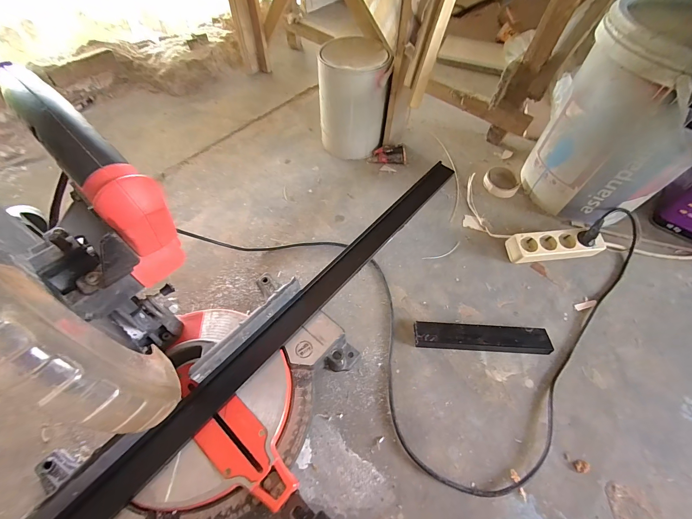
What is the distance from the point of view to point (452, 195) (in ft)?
2.57

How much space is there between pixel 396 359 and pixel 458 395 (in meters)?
0.12

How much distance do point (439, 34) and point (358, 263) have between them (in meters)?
0.48

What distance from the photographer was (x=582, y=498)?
0.45 meters

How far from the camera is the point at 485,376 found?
545 mm

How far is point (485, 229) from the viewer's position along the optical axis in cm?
72.1

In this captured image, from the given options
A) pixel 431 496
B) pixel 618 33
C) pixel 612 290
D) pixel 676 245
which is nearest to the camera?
pixel 431 496

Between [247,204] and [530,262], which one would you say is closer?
[530,262]

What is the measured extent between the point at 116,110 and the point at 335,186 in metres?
0.73

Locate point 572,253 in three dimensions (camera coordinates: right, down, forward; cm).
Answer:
(49.1, -1.3, 65.9)

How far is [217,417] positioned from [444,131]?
926mm

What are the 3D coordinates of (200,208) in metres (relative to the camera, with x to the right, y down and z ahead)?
(-0.354, -0.124, 0.739)

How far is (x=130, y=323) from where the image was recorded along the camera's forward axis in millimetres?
404

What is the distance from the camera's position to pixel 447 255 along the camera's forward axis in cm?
68.0

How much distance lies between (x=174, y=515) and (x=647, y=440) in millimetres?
723

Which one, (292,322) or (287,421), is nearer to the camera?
(287,421)

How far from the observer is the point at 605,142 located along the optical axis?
23.23 inches

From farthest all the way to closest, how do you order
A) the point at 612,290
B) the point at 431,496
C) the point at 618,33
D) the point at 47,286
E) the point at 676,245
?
the point at 676,245 → the point at 612,290 → the point at 618,33 → the point at 431,496 → the point at 47,286

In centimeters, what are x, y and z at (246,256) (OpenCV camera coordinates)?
(-21.7, -0.7, 66.1)

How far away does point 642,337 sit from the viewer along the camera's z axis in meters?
0.59

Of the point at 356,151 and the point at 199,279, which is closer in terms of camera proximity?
the point at 199,279

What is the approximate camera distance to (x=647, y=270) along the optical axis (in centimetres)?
67.4

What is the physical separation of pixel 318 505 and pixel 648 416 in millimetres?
564
